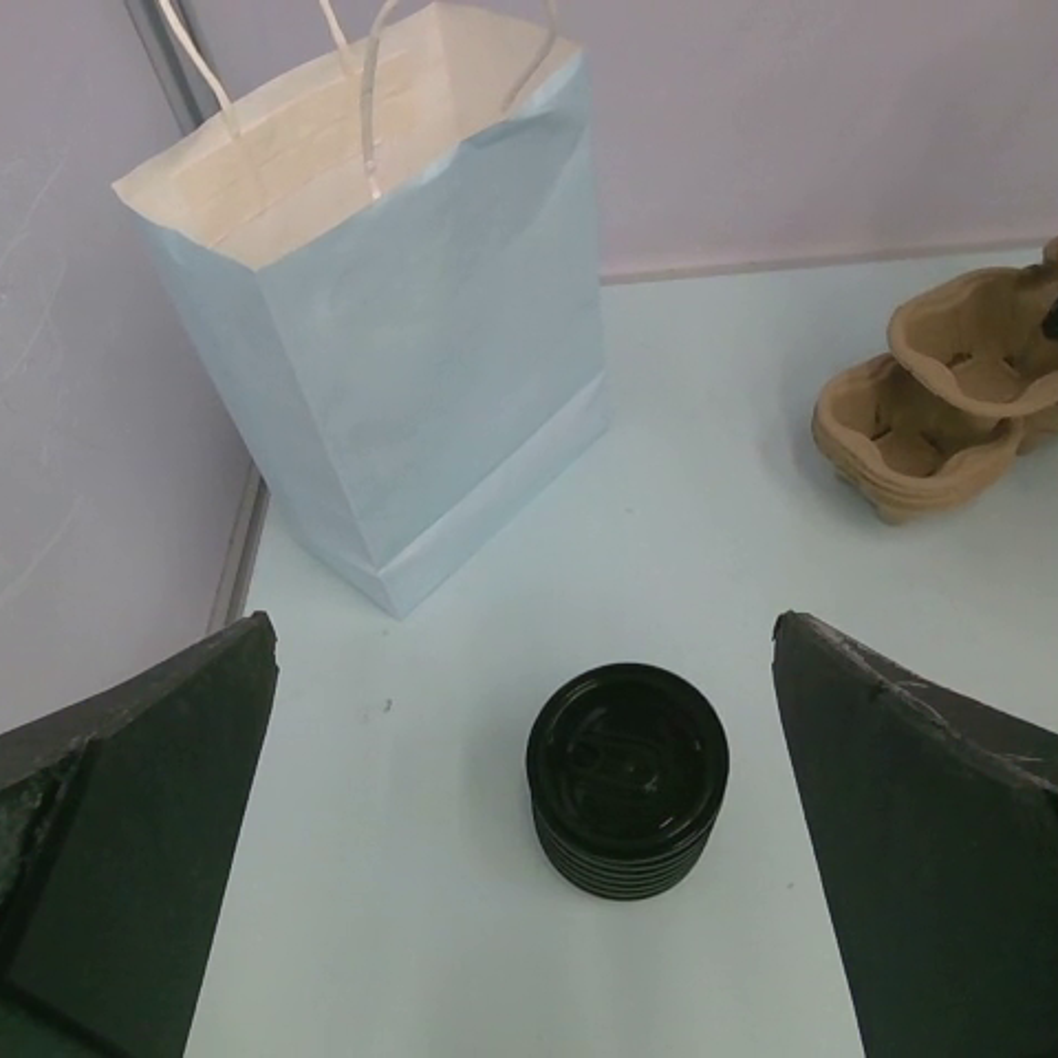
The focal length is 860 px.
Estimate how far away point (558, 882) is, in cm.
43.6
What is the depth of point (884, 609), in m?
0.509
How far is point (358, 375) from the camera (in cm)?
40.0
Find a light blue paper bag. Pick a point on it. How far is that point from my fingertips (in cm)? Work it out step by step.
Where the fingertips would meet: at (519, 638), depth ≈ 14.9 cm
Light blue paper bag: at (386, 292), depth ≈ 38.3 cm
Ahead = object depth - fingertip depth = 38.3 - 14.9 = 23.4 cm
Right of the fingertips ≈ -6.2 cm
Down from the fingertips ≈ -12.6 cm
Total distance = √(ahead² + right² + down²) = √(23.4² + (-6.2)² + (-12.6)²) = 27.3 cm
